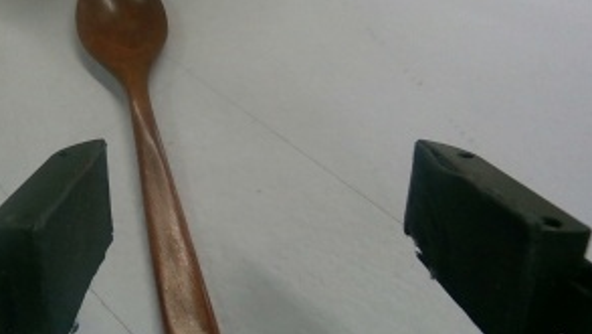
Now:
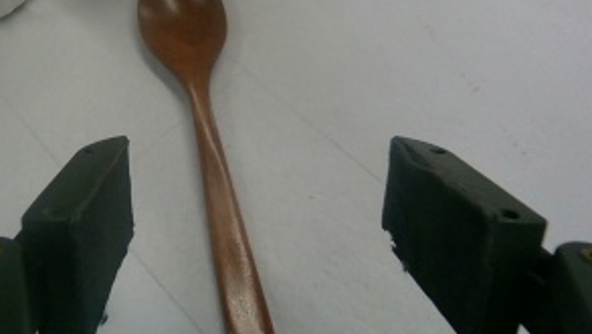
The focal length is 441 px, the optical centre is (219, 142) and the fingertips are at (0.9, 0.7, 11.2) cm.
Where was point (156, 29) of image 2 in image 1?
[95, 33]
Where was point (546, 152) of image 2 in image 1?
[494, 140]
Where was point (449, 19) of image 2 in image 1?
[388, 22]
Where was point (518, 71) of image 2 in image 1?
[458, 67]
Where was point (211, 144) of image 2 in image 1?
[149, 141]
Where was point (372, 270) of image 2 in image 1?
[327, 263]
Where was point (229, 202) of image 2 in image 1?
[168, 197]
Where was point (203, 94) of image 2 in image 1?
[142, 93]
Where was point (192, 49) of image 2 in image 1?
[133, 51]
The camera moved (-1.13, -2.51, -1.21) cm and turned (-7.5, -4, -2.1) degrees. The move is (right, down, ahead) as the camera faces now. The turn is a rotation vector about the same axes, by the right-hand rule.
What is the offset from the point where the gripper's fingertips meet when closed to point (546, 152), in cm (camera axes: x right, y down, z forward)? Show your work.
Same point in image 1: (494, 140)
Lens distortion: small
Without the rotation = (494, 140) rotated by (7.5, 4, 2.1) degrees = (542, 92)
Shift in y = 92 − 152 = -60 px
Pixels from centre = 92 − 142 = -50 px
Depth = (focal length × move down − pixels from centre × move ahead) ÷ shift = (441 × (-2.51) − (-50) × (-1.21)) ÷ (-60) = (-1106.91 − 60.5) ÷ (-60) = -1167.41 ÷ (-60) = 19.5 cm
Right of the camera = (x − centre x) × depth ÷ focal length = (546 − 219) × 19.5 ÷ 441 = 14.5 cm
Down from the camera = (y − centre y) × depth ÷ focal length = (152 − 142) × 19.5 ÷ 441 = 0.4 cm
Offset = (right, down, depth) − fingertips = (14.5, 0.4, 19.5) − (0.9, 0.7, 11.2) = (13.6, -0.3, 8.3) cm
Is that point where the fingertips would close? no
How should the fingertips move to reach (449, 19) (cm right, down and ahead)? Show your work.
Same point in image 1: (388, 22)
Lens distortion: small
Without the rotation = (388, 22) rotated by (7.5, 4, 2.1) degrees = (439, -40)
Shift in y = -40 − 19 = -59 px
Pixels from centre = -40 − 142 = -182 px
Depth = (focal length × move down − pixels from centre × move ahead) ÷ shift = (441 × (-2.51) − (-182) × (-1.21)) ÷ (-59) = (-1106.91 − 220.22) ÷ (-59) = -1327.13 ÷ (-59) = 22.5 cm
Right of the camera = (x − centre x) × depth ÷ focal length = (449 − 219) × 22.5 ÷ 441 = 11.7 cm
Down from the camera = (y − centre y) × depth ÷ focal length = (19 − 142) × 22.5 ÷ 441 = -6.3 cm
Offset = (right, down, depth) − fingertips = (11.7, -6.3, 22.5) − (0.9, 0.7, 11.2) = (10.8, -7.0, 11.3) cm
Is that point where the fingertips would close? no
